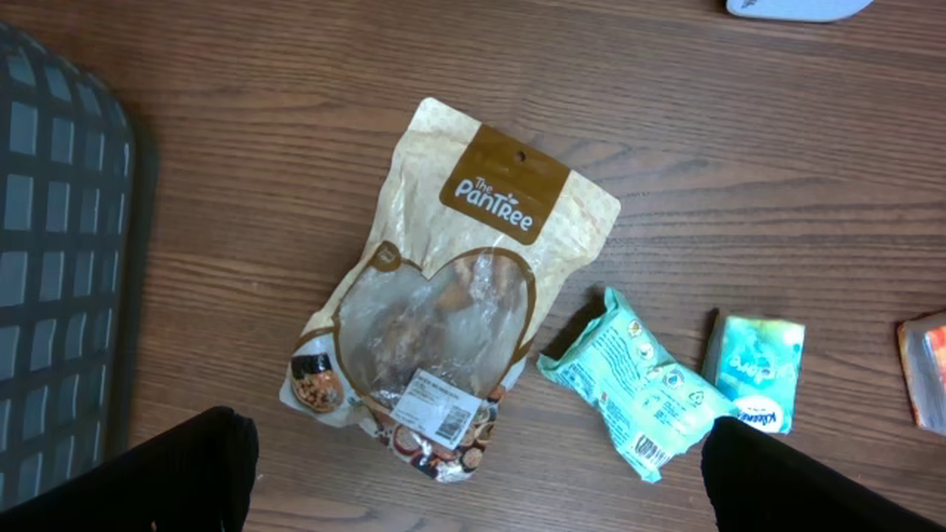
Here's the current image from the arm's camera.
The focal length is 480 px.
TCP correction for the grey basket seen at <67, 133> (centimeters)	left 21.3, up 2.5
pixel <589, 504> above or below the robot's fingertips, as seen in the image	below
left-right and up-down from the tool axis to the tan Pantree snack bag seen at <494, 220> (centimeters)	right 1.3, down 3.6
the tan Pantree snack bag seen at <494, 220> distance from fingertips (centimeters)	22.0
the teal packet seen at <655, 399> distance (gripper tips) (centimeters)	25.0
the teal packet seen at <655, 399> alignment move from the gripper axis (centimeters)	right 11.7, down 14.1
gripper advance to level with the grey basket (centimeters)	18.2
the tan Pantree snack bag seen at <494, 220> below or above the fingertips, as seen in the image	above
